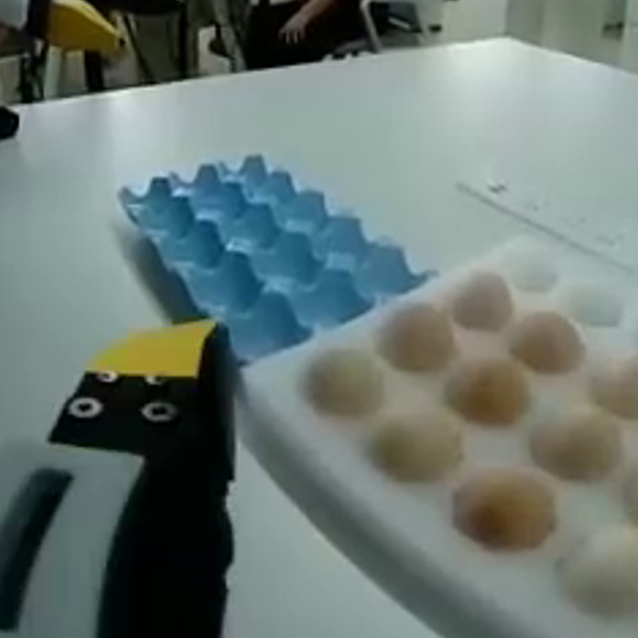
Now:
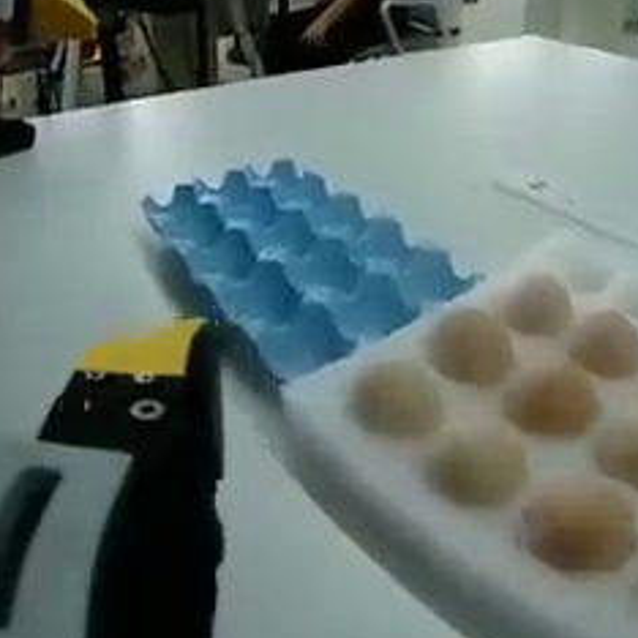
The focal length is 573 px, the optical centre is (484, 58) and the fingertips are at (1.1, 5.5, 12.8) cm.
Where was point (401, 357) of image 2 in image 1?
[353, 346]
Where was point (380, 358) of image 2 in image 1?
[333, 345]
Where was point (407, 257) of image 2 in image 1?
[365, 252]
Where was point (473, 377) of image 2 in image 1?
[417, 366]
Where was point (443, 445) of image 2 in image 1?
[384, 427]
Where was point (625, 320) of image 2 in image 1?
[565, 321]
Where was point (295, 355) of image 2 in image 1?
[256, 339]
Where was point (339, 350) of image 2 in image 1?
[296, 336]
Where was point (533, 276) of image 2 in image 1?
[480, 275]
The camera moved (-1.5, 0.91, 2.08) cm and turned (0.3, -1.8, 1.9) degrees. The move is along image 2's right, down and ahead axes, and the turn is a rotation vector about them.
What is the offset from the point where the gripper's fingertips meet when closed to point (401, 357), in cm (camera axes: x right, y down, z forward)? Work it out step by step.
Match in image 1: (353, 346)
Lens distortion: too large to triangulate
Estimated depth ≈ 25.5 cm
Right of the camera ≈ -4.1 cm
Down from the camera ≈ 14.9 cm
From the fingertips = (right, down, depth) − fingertips = (-4.1, 14.9, 25.5) − (1.1, 5.5, 12.8) = (-5.2, 9.4, 12.7) cm
Between the fingers? no
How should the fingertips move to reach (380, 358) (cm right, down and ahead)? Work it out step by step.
Match in image 1: (333, 345)
Lens distortion: too large to triangulate
Estimated depth ≈ 25.3 cm
Right of the camera ≈ -5.2 cm
Down from the camera ≈ 14.9 cm
From the fingertips = (right, down, depth) − fingertips = (-5.2, 14.9, 25.3) − (1.1, 5.5, 12.8) = (-6.3, 9.4, 12.5) cm
Between the fingers? no
